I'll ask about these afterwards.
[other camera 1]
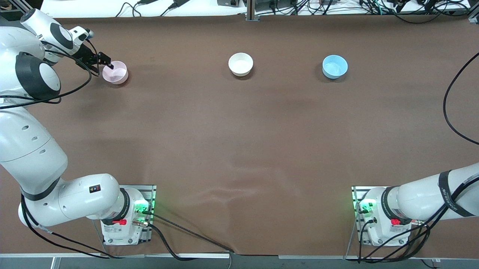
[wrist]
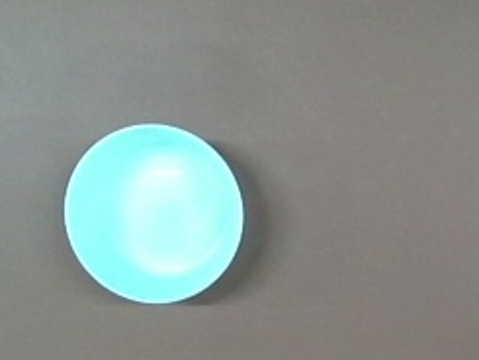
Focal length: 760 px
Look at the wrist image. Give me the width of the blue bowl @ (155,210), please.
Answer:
0.125 meters
